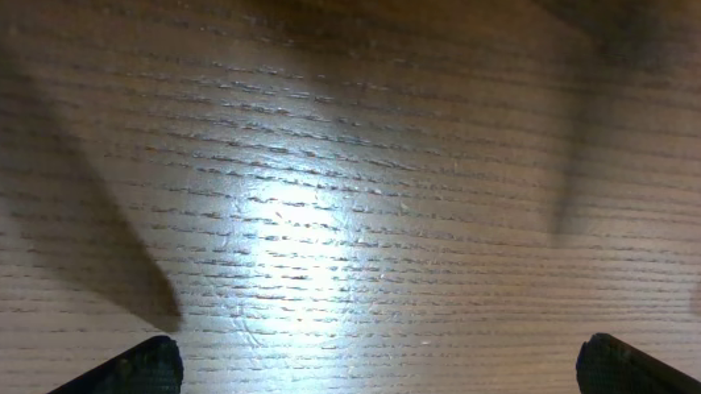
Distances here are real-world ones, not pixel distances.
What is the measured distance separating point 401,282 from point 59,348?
3.18 inches

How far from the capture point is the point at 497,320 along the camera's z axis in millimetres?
121

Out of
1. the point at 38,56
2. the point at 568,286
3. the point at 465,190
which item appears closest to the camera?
the point at 38,56

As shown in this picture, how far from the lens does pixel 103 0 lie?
0.220ft

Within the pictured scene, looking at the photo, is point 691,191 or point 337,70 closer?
point 337,70

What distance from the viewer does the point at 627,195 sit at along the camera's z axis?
103 mm

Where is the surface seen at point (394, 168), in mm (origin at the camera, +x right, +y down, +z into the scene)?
(9, -6, 89)

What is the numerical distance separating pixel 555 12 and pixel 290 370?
10.7cm

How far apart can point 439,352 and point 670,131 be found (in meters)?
0.08

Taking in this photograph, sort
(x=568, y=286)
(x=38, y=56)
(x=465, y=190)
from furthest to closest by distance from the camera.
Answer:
(x=568, y=286), (x=465, y=190), (x=38, y=56)

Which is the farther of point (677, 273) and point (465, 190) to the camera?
point (677, 273)

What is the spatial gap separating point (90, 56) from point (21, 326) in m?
0.06

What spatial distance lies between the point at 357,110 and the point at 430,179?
23 millimetres

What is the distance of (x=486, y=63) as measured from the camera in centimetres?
8.0

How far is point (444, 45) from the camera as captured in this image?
77mm

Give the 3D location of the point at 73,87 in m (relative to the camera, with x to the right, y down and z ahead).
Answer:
(-0.045, -0.018, 0.073)

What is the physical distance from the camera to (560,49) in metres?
0.08

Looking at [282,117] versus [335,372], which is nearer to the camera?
[282,117]

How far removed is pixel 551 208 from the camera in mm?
101

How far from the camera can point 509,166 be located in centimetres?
9.3

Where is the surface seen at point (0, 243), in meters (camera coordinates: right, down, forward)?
(-0.066, 0.009, 0.086)

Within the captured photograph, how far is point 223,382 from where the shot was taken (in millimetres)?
117

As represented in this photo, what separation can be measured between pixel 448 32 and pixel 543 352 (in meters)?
0.11
